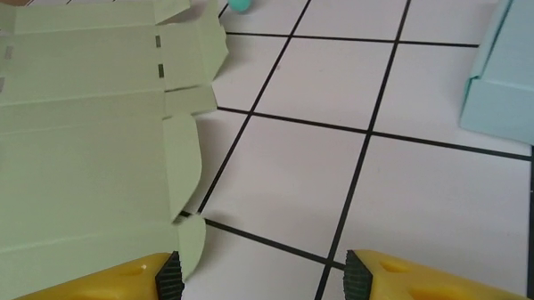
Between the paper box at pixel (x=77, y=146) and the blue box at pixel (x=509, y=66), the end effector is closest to the blue box.
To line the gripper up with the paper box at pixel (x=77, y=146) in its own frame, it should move 14.7 cm left and 5.9 cm down.
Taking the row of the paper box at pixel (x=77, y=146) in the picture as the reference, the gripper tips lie below it.
